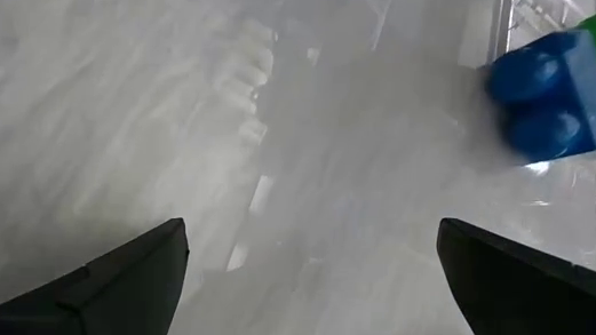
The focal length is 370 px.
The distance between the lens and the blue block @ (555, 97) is 8 inches.
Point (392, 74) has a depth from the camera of 7 inches.
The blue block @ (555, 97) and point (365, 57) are 4 inches apart.
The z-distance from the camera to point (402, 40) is 7 inches.
